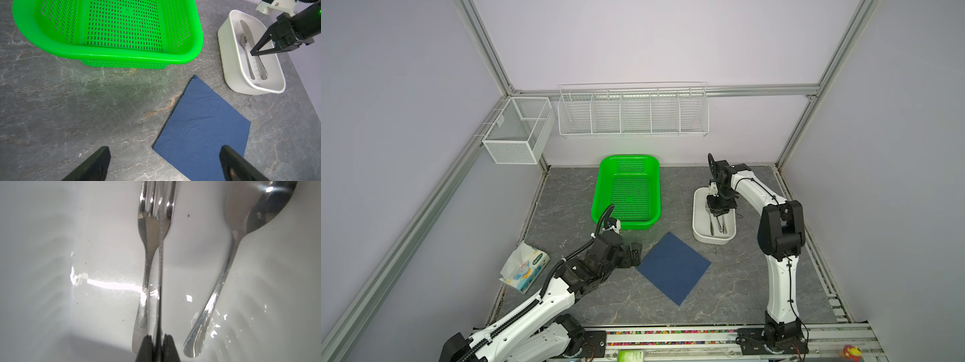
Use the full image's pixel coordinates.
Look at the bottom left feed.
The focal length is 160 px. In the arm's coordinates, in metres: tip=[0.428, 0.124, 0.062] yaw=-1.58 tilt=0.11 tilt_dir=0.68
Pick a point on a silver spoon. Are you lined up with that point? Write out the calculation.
Silver spoon: pixel (263, 187)
Where the gripper would land: (157, 297)
Gap right in the picture ≈ 0.057 m
Gap up in the picture ≈ 0.081 m
Picture right, in the arm's axes = (cos(yaw), sin(yaw)) = (cos(-1.58), sin(-1.58)) = (-0.009, -1.000)
Picture up, in the arm's axes = (-sin(yaw), cos(yaw)) = (1.000, -0.009)
Move = gap right × picture right + gap up × picture up = 0.057 × (-0.009, -1.000) + 0.081 × (1.000, -0.009) = (0.080, -0.058) m
New position = tip + move = (0.428, 0.124) + (0.080, -0.058) = (0.508, 0.066) m
Length of the move = √(0.080² + (-0.058)²) = 0.099 m
Lined up (within 0.02 m)? 0.099 ≥ 0.02, so no
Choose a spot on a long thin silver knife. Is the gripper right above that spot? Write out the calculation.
Long thin silver knife: pixel (161, 264)
Where the gripper would land: (157, 297)
Gap right in the picture ≈ 0.003 m
Gap up in the picture ≈ 0.030 m
Picture right, in the arm's axes = (cos(yaw), sin(yaw)) = (cos(-1.58), sin(-1.58)) = (-0.009, -1.000)
Picture up, in the arm's axes = (-sin(yaw), cos(yaw)) = (1.000, -0.009)
Move = gap right × picture right + gap up × picture up = 0.003 × (-0.009, -1.000) + 0.030 × (1.000, -0.009) = (0.030, -0.003) m
New position = tip + move = (0.428, 0.124) + (0.030, -0.003) = (0.458, 0.121) m
Length of the move = √(0.030² + (-0.003)²) = 0.030 m
Lined up (within 0.02 m)? 0.030 ≥ 0.02, so no
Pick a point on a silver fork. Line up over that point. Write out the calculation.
Silver fork: pixel (151, 234)
Where the gripper would land: (157, 297)
Gap right in the picture ≈ -0.004 m
Gap up in the picture ≈ 0.052 m
Picture right, in the arm's axes = (cos(yaw), sin(yaw)) = (cos(-1.58), sin(-1.58)) = (-0.009, -1.000)
Picture up, in the arm's axes = (-sin(yaw), cos(yaw)) = (1.000, -0.009)
Move = gap right × picture right + gap up × picture up = -0.004 × (-0.009, -1.000) + 0.052 × (1.000, -0.009) = (0.052, 0.004) m
New position = tip + move = (0.428, 0.124) + (0.052, 0.004) = (0.480, 0.128) m
Length of the move = √(0.052² + 0.004²) = 0.052 m
Lined up to begin with (within 0.02 m)? 0.052 ≥ 0.02, so no
